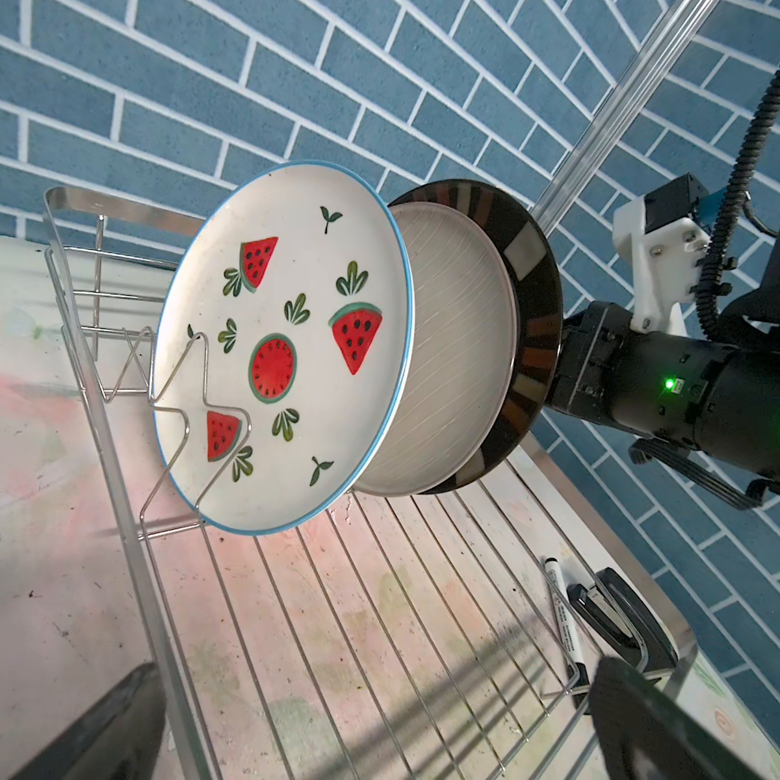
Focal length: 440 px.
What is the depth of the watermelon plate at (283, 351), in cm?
25.5
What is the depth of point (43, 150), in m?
0.370
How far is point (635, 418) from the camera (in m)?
0.235
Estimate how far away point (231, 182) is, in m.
0.455
